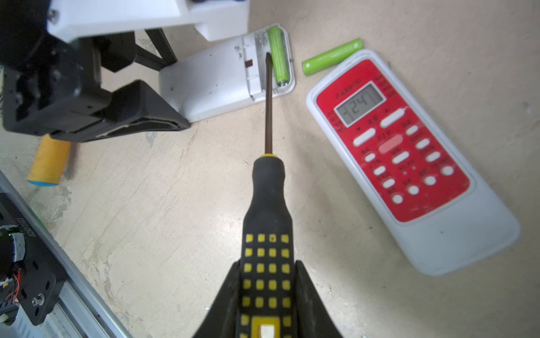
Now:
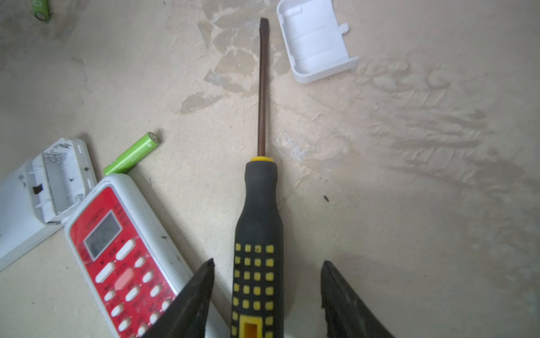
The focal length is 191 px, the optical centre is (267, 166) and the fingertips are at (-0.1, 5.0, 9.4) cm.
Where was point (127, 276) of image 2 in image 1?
[395, 142]
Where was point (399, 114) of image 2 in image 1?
out of view
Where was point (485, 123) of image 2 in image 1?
out of view
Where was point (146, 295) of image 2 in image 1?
[417, 160]
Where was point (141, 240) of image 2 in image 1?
[411, 111]
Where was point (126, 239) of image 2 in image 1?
[392, 109]
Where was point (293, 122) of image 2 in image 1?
out of view
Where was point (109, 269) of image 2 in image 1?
[369, 135]
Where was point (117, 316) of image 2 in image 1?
[379, 176]
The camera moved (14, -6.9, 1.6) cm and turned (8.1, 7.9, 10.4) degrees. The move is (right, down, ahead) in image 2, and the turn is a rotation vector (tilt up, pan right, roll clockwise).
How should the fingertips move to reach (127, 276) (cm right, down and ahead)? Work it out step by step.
In image 1: (395, 142)
Lens distortion: small
Corrected for the turn = (395, 142) rotated by (-8.1, -7.9, -10.4) degrees = (355, 151)
Disparity in x = 355 − 127 = 228 px
Pixels from centre = 355 − 267 = 88 px
Depth = (focal length × move right − pixels from centre × move ahead) ÷ disparity = (191 × 14 − 88 × 1.6) ÷ 228 = (2674 − 140.8) ÷ 228 = 2533.2 ÷ 228 = 11.1 cm
Right of the camera ≈ -8.1 cm
Down from the camera ≈ 6.0 cm
From the fingertips = (right, down, depth) − fingertips = (-8.1, 6.0, 11.1) − (-0.1, 5.0, 9.4) = (-8.0, 1.0, 1.7) cm
Would the fingertips close on that exact spot? no
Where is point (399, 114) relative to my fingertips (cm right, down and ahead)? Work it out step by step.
In image 1: out of view, so can't triangulate
Depth ≈ 11.0 cm
Right of the camera ≈ 7.6 cm
Down from the camera ≈ -2.8 cm
From the fingertips = (right, down, depth) − fingertips = (7.6, -2.8, 11.0) − (-0.1, 5.0, 9.4) = (7.7, -7.8, 1.6) cm
Would the fingertips close on that exact spot? no
